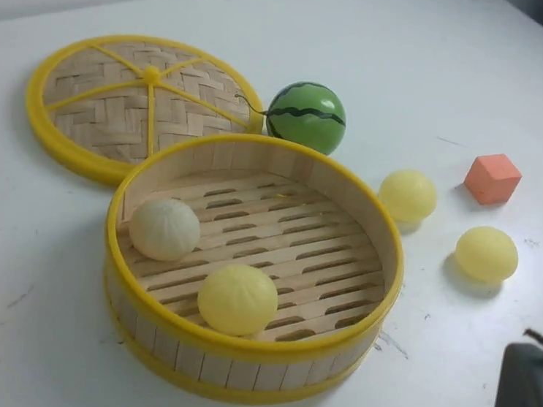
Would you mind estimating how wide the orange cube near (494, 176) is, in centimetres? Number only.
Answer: 4.5
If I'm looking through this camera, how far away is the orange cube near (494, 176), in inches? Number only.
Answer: 24.5
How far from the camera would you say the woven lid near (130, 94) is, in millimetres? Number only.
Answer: 590
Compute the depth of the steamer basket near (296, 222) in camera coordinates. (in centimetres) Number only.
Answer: 53.4
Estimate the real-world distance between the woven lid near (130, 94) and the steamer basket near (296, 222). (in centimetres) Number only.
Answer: 19.5
